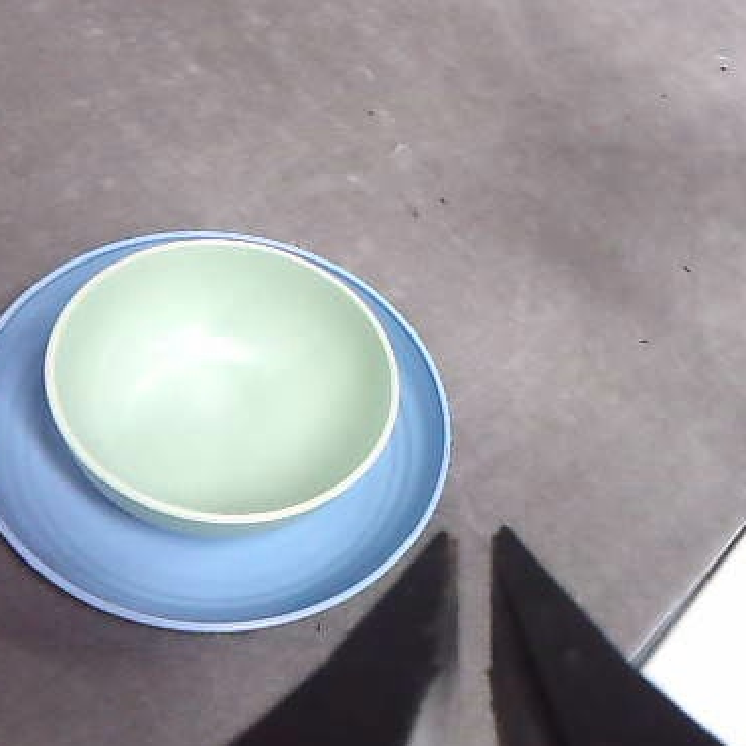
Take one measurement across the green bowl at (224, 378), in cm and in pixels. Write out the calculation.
True size ≈ 14.1 cm
Edge pixels: (62, 435), (382, 329)
Size in the image = √((382 - 62)² + (435 - 329)²) = 337 px
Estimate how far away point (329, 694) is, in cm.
8.2
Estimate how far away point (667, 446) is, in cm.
49.8
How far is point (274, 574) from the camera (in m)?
0.382
